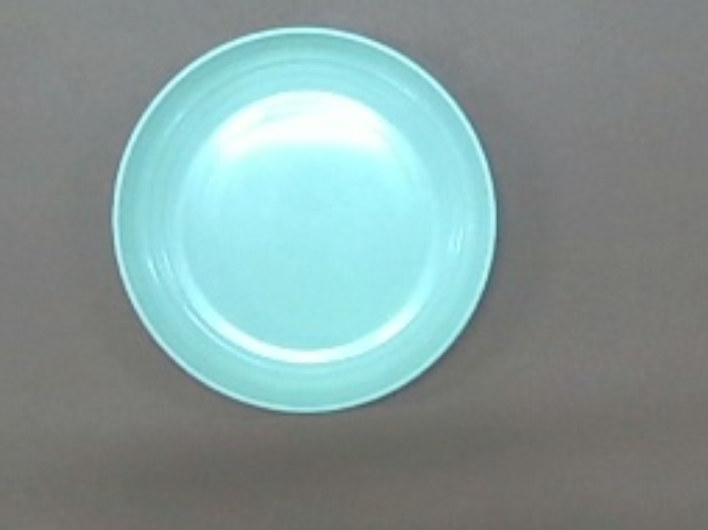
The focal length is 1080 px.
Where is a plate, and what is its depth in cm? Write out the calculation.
Position in the image: (302, 199)
Endpoints: (305, 29), (305, 411)
Span in the image = 411 − 29 = 382 px
Actual span ≈ 19.7 cm
Distance from the camera = focal length × actual span / span in the image = 1080 × 19.7 / 382 = 55.7 cm
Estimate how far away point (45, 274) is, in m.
0.583
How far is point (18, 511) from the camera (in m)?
0.599
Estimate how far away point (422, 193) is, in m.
0.574
